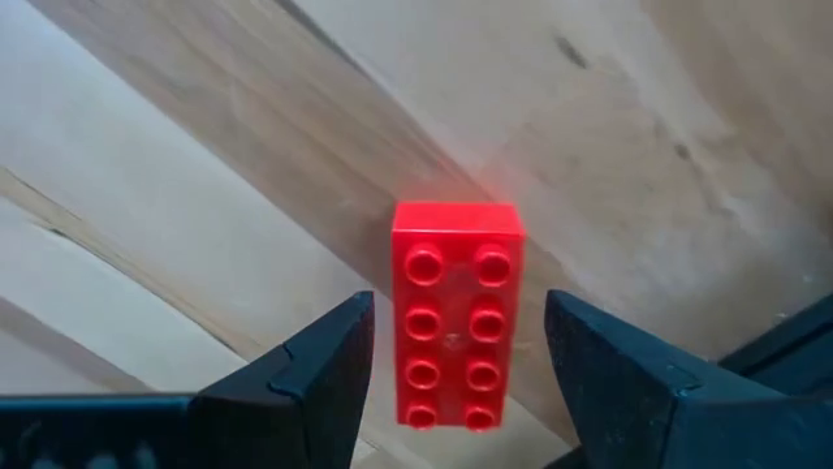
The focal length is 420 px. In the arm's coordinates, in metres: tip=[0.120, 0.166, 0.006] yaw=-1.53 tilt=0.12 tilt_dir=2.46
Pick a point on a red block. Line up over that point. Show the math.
Red block: pixel (454, 331)
Spot straight below the gripper: (465, 307)
Offset right in the picture ~ -0.002 m
Offset up in the picture ~ -0.005 m
Picture right, in the arm's axes = (cos(yaw), sin(yaw)) = (cos(-1.53), sin(-1.53)) = (0.041, -0.999)
Picture up, in the arm's axes = (-sin(yaw), cos(yaw)) = (0.999, 0.041)
Move = offset right * picture right + offset up * picture up = -0.002 * (0.041, -0.999) + (-0.005) * (0.999, 0.041) = (-0.005, 0.002) m
Target = tip + move = (0.120, 0.166) + (-0.005, 0.002) = (0.115, 0.168) m
Length of the move = sqrt((-0.005)**2 + 0.002**2) = 0.005 m
Already lined up (within 0.02 m)? 0.005 < 0.02, so yes
